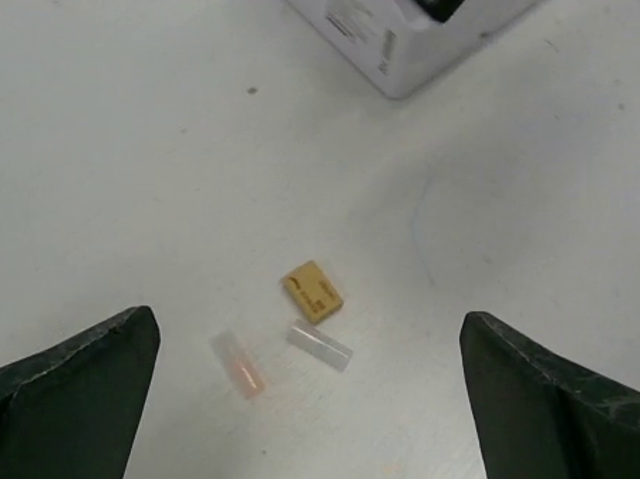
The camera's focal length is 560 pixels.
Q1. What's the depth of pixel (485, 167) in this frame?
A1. 380 millimeters

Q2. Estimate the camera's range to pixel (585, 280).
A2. 353 millimeters

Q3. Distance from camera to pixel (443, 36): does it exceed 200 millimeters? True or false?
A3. true

